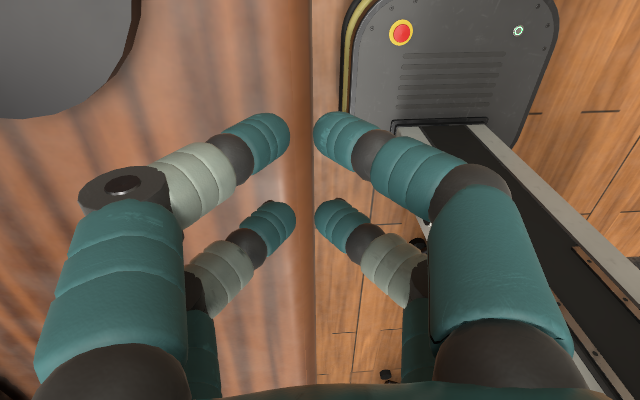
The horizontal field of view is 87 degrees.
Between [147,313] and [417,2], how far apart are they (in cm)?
74.2

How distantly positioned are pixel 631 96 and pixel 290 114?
133.5cm

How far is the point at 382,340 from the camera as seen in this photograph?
185.5 cm

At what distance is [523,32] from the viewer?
69.0cm

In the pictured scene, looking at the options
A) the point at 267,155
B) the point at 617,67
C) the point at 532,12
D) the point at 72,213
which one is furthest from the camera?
the point at 617,67

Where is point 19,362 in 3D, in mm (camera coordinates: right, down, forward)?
(-342, 185, 385)

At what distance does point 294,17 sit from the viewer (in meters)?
0.199

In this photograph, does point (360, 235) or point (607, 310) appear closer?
point (360, 235)

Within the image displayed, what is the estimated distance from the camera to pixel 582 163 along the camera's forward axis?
1.215m

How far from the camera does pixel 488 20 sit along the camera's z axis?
67.1 centimetres

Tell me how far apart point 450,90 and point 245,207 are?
645 mm

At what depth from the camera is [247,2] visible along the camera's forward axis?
0.187 meters

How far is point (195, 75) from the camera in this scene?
0.683 ft

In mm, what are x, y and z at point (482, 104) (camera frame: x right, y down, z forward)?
(375, -220, 778)

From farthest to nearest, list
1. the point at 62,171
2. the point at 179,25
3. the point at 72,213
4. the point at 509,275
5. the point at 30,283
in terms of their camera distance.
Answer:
the point at 30,283 → the point at 72,213 → the point at 62,171 → the point at 179,25 → the point at 509,275

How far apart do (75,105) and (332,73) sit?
0.832 m

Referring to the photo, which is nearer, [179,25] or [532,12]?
[179,25]

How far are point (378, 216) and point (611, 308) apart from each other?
0.911m

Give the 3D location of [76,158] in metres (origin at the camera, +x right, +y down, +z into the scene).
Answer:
(-0.170, -0.029, 0.236)

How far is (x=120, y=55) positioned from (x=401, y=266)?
185 millimetres

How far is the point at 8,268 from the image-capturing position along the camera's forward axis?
0.295 meters

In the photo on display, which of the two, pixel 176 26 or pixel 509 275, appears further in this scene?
pixel 176 26

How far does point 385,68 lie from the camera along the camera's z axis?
71.3cm
